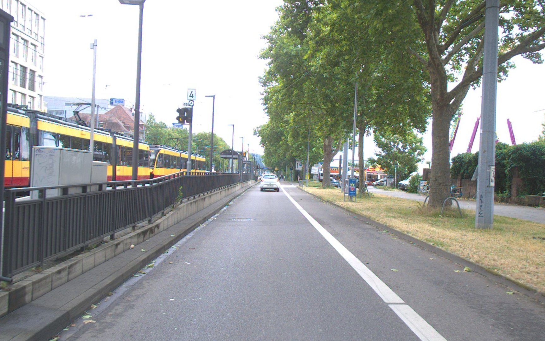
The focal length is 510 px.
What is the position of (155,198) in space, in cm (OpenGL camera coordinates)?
(-273, -63, -1201)

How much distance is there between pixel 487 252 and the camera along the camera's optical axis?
9.69 meters

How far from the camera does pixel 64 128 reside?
26590mm

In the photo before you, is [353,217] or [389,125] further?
[389,125]

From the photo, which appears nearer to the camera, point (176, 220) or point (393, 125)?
point (176, 220)

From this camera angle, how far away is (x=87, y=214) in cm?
744

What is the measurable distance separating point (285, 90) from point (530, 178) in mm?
16298

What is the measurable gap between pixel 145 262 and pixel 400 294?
414 centimetres

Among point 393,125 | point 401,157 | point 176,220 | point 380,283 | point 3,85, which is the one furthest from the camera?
point 401,157

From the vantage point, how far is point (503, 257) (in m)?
9.10

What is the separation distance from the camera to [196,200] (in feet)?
58.9

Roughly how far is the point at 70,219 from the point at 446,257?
6.89 m

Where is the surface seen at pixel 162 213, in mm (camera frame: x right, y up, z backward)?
(-2755, -1017, -12881)

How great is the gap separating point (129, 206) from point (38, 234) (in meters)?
3.97

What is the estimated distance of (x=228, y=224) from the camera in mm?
16220

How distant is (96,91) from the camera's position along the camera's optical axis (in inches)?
307

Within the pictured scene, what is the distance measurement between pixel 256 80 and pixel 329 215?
141 ft

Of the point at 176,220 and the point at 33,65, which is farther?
the point at 33,65

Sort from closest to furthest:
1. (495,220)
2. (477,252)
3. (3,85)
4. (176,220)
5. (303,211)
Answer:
(3,85), (477,252), (176,220), (495,220), (303,211)

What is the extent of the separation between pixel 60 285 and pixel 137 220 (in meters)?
4.13

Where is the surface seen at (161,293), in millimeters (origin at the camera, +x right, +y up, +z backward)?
(-1425, -1509, -6587)

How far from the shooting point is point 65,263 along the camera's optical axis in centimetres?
670

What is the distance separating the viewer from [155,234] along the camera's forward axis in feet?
37.7
